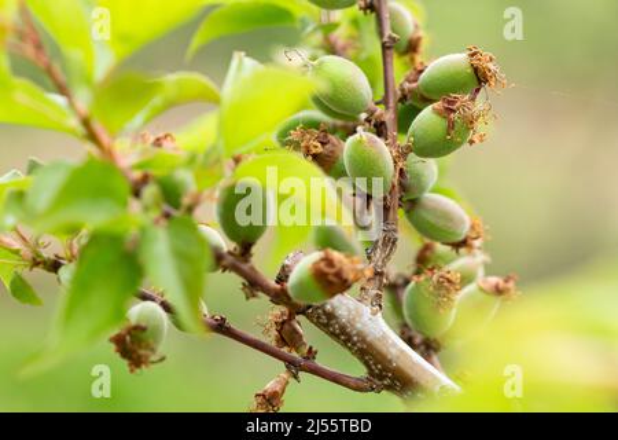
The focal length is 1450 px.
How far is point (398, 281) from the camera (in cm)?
52.3
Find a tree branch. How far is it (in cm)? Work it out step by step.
Location: (272, 349)
Edges: (138, 294), (376, 391)
Apparent span = √((376 − 138)² + (391 − 294)²) = 257 px
Real span ≈ 7.6 cm
Distance = focal length × real span / apparent span = 1450 × 7.6 / 257 = 42.9 cm
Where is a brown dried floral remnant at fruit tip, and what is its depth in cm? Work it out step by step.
Location: (464, 114)
Edges: (437, 102), (486, 124)
Apparent span = √((486 − 437)² + (124 − 102)²) = 54 px
Real span ≈ 1.7 cm
Distance = focal length × real span / apparent span = 1450 × 1.7 / 54 = 45.6 cm
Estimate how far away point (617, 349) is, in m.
0.315
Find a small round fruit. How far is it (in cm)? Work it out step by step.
Location: (323, 277)
Edges: (287, 288), (359, 264)
Apparent span = √((359 − 287)² + (288 − 264)²) = 76 px
Real span ≈ 2.0 cm
Distance = focal length × real span / apparent span = 1450 × 2.0 / 76 = 38.2 cm
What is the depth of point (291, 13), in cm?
50.8
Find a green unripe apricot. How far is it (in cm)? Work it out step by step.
Location: (243, 211)
Edges: (242, 179), (245, 245)
Apparent span = √((245 − 242)² + (245 − 179)²) = 66 px
Real span ≈ 1.8 cm
Distance = focal length × real span / apparent span = 1450 × 1.8 / 66 = 39.5 cm
